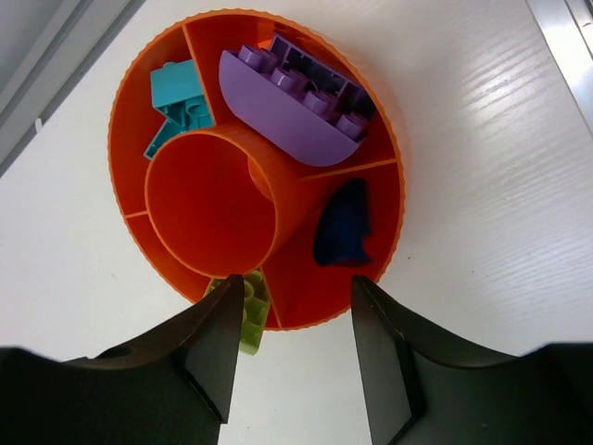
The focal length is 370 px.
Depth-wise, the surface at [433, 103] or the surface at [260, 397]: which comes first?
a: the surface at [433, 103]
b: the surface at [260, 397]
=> a: the surface at [433, 103]
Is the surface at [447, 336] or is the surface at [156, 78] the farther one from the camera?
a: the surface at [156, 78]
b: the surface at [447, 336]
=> a: the surface at [156, 78]
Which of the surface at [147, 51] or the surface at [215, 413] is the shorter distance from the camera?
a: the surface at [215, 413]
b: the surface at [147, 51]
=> a: the surface at [215, 413]
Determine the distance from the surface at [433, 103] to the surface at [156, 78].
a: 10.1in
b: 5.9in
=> b: 5.9in
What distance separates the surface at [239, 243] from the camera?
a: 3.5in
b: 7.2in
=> b: 7.2in
